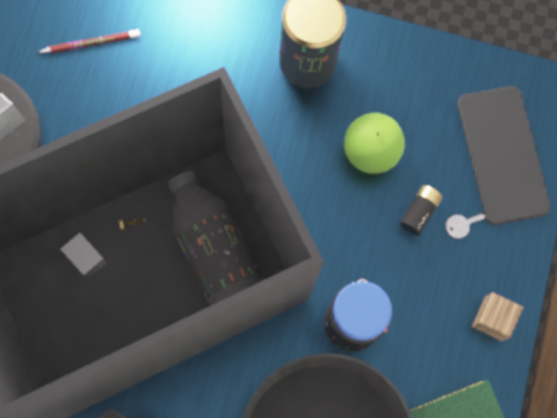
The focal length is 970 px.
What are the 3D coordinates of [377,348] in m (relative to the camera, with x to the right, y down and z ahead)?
(0.108, 0.151, 1.043)

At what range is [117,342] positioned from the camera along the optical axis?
3.391 ft

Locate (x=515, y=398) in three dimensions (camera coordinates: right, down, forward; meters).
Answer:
(0.256, 0.204, 1.034)

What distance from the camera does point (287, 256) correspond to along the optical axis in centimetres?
99.5

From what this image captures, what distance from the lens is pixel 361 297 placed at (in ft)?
3.101

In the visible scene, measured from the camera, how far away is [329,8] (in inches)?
39.53

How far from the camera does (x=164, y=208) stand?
3.511 ft

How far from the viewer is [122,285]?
1.048 meters

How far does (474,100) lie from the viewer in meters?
1.106

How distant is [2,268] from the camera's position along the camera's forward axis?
104.9cm

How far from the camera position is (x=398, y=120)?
3.629ft
